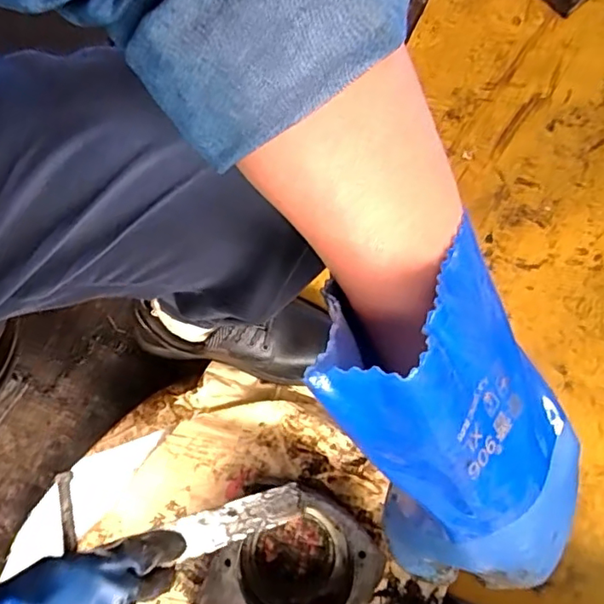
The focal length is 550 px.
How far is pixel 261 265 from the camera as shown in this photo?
28.2cm

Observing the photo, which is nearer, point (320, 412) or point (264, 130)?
point (264, 130)

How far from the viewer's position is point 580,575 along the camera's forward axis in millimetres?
649

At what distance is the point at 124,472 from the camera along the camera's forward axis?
61.8 cm

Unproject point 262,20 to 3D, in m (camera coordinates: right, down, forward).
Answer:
(-0.013, -0.092, 0.175)

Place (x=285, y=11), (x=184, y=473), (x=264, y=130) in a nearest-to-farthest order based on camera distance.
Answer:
(x=285, y=11) < (x=264, y=130) < (x=184, y=473)

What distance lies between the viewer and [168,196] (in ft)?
0.868

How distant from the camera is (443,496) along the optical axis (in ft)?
0.717

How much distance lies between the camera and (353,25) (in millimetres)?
178

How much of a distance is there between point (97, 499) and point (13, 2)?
1.791 ft

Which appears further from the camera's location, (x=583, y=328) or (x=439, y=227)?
(x=583, y=328)

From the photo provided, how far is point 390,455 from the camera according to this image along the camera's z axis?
20.3 centimetres

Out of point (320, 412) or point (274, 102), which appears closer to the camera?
point (274, 102)

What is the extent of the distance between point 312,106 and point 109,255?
17.2 cm

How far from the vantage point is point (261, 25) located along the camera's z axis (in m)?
0.177

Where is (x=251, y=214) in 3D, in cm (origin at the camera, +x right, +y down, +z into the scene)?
(-2.4, -4.2, 25.8)

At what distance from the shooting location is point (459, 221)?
0.215 meters

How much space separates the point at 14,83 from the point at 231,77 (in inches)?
7.60

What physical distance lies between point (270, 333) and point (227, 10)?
45.3 centimetres

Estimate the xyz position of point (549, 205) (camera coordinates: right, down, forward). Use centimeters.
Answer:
(32.3, -12.7, 73.0)

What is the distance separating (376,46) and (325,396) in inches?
4.69

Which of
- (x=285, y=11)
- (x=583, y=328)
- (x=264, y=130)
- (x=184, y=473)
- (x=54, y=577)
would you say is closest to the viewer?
(x=285, y=11)

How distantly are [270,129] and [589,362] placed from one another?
633 millimetres
